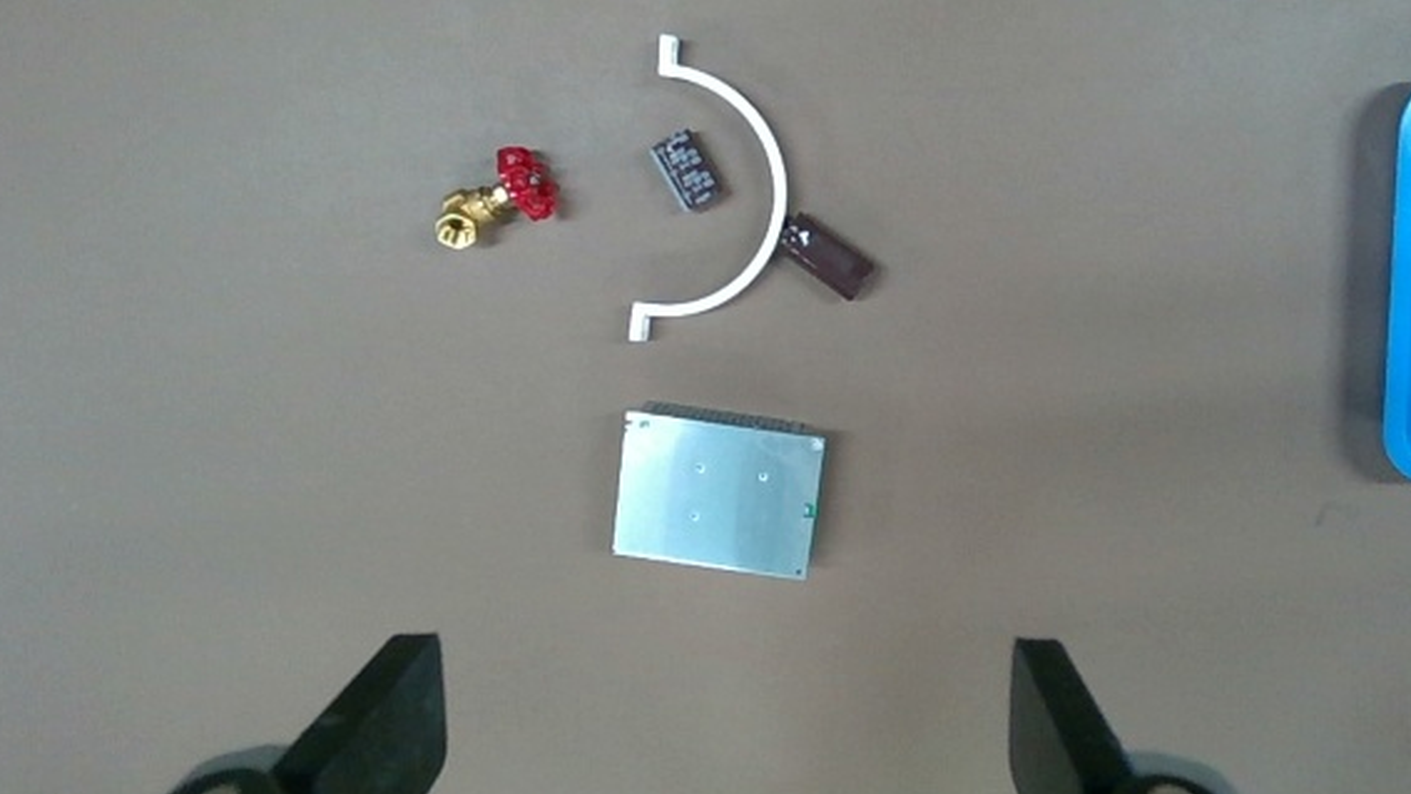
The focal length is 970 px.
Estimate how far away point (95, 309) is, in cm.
67.2
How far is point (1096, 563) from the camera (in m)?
0.67
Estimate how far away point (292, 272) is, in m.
0.66
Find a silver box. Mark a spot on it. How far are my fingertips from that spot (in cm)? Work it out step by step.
Where the fingertips would meet: at (726, 691), depth ≈ 16.4 cm
Silver box: at (715, 484), depth ≈ 63.0 cm
Ahead = object depth - fingertip depth = 63.0 - 16.4 = 46.6 cm
Right of the fingertips ≈ -3.6 cm
Down from the fingertips ≈ 4.1 cm
Total distance = √(ahead² + right² + down²) = √(46.6² + (-3.6)² + 4.1²) = 46.9 cm
